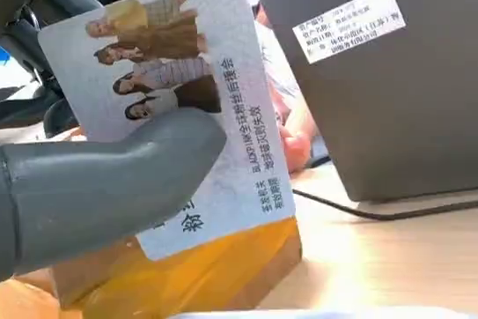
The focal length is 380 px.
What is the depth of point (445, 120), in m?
0.26
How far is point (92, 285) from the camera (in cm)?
13.9
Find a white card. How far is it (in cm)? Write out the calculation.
Pixel: (367, 17)
Opposite edges: (340, 5), (357, 45)
Apparent span = √((357 - 340)² + (45 - 5)²) = 43 px
Physical span ≈ 3.0 cm
Distance from the camera = focal length · physical span / apparent span = 380 · 3.0 / 43 = 26.5 cm
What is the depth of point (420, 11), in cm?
23.9
